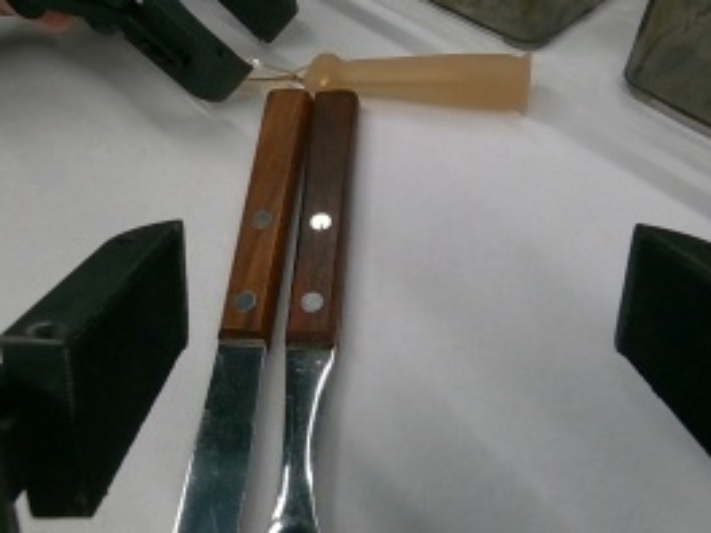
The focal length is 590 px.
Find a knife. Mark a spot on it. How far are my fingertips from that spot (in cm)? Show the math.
Where the fingertips would meet: at (390, 244), depth ≈ 11.2 cm
Knife: at (208, 507), depth ≈ 12.6 cm
Ahead = object depth − fingertip depth = 12.6 − 11.2 = 1.4 cm
Right of the fingertips ≈ -3.8 cm
Down from the fingertips ≈ 5.8 cm
Straight-line distance = √(ahead² + right² + down²) = √(1.4² + (-3.8)² + 5.8²) = 7.1 cm
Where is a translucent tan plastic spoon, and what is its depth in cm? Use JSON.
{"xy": [472, 82], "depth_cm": 20.1}
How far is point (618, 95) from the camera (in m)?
0.21
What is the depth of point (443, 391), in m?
0.14
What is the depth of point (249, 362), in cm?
14.6
